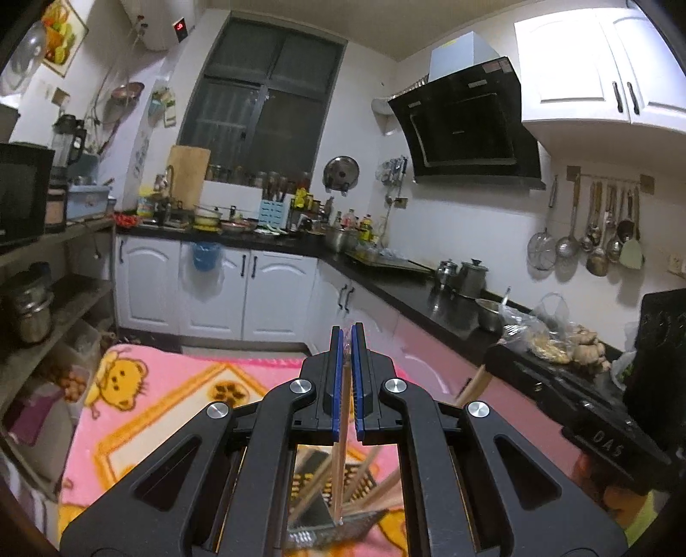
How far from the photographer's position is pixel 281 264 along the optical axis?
151.4 centimetres

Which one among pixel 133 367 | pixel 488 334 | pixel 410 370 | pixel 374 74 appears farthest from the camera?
pixel 374 74

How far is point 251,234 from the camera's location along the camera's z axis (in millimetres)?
1538

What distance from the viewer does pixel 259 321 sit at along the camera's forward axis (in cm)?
155.8

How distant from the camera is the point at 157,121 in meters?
1.35

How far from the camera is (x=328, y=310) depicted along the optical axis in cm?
141.6

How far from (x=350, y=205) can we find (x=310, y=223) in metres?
0.41

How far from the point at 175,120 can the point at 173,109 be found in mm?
92

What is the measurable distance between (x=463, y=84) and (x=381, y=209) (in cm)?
122.0

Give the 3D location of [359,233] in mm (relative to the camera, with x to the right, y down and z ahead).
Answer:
(117, -269, 1777)

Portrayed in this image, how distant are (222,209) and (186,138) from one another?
2.302 ft

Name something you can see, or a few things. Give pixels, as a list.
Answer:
- basket (343,529)
- wooden chopstick (340,462)

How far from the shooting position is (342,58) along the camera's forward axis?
180.9 centimetres

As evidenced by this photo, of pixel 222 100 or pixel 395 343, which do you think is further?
pixel 222 100

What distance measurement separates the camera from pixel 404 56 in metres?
1.86

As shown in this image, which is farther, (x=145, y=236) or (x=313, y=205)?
(x=313, y=205)

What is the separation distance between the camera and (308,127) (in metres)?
1.96

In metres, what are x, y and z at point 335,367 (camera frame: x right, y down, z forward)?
(-0.002, 0.033, 0.088)
